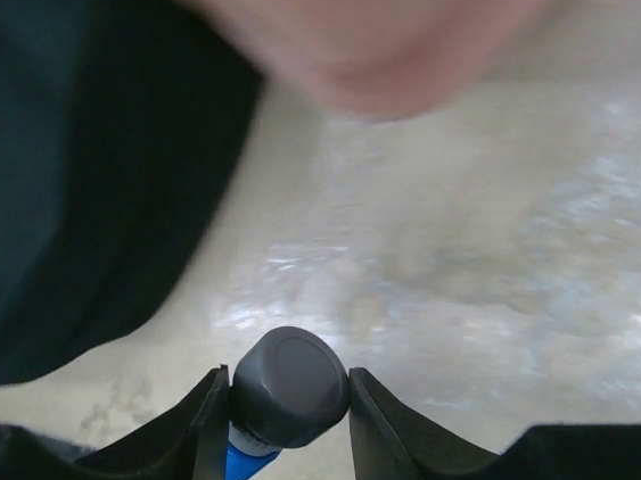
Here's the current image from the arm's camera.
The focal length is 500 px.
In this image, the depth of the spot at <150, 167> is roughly 0.181 m.
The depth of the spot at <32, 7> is 0.146 m.
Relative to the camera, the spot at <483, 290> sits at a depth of 0.197 m.
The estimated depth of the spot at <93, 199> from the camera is 0.167 m.
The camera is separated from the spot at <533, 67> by 0.176 m.
